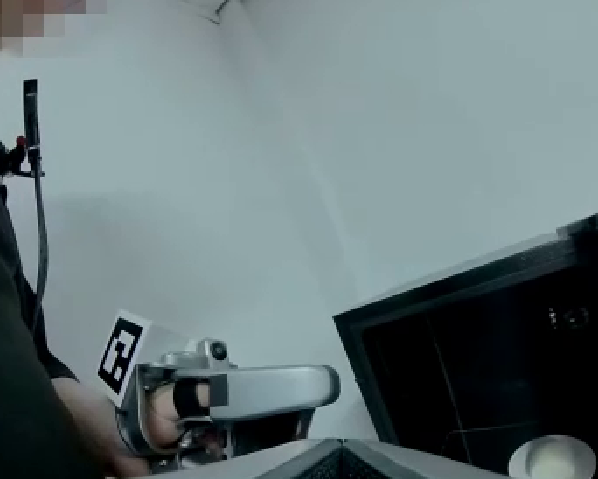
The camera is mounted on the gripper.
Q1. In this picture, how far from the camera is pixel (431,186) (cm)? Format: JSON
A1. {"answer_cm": 77.0}

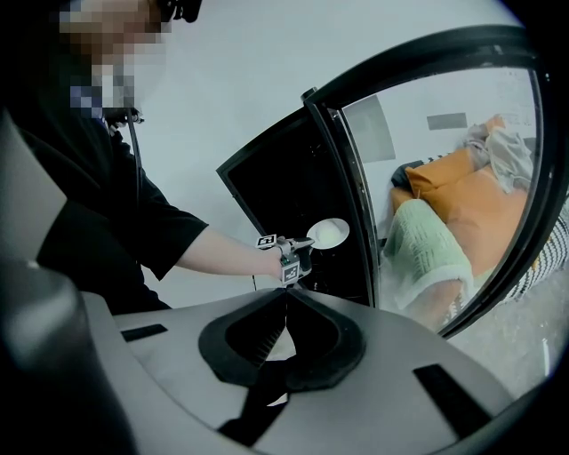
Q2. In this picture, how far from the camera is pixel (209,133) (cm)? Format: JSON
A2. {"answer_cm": 72.0}

